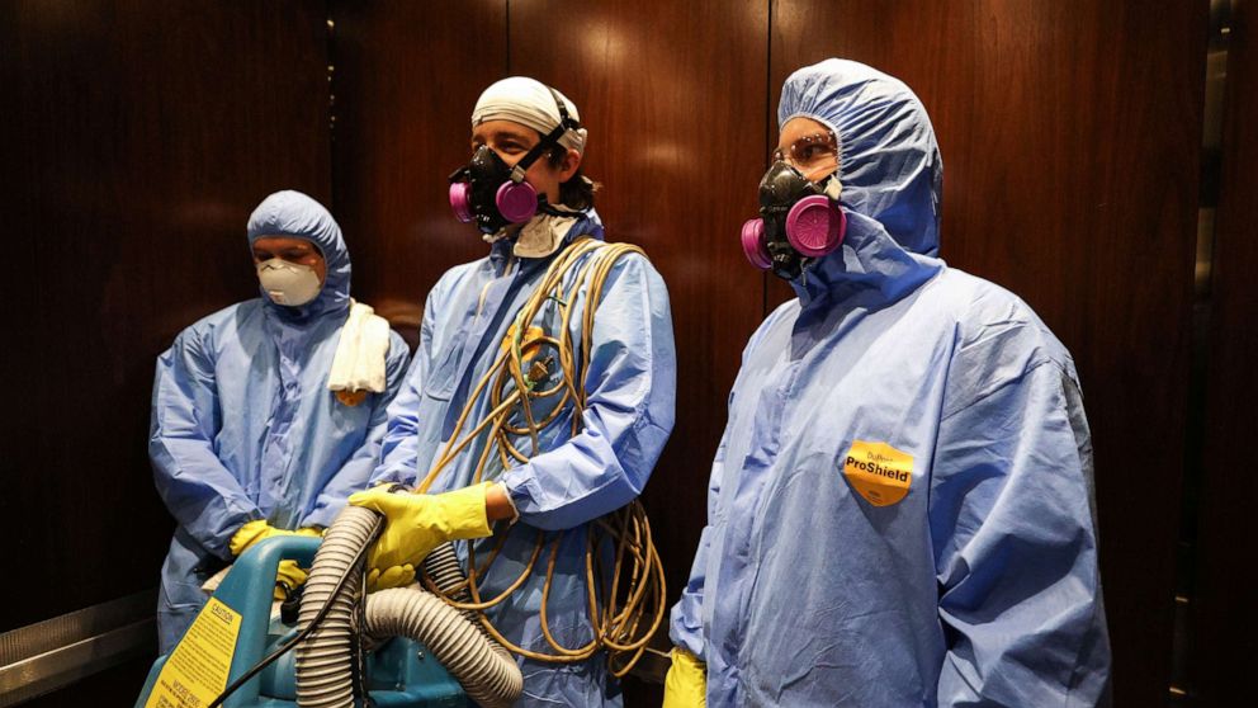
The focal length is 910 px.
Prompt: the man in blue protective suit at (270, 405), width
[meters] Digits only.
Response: 0.45

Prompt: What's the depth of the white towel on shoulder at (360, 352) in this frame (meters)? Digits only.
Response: 1.78

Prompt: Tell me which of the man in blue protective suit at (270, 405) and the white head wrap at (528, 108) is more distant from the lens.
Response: man in blue protective suit

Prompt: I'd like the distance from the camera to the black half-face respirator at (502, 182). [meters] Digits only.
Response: 1.42

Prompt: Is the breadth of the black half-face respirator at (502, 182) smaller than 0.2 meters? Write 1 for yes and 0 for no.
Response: 1

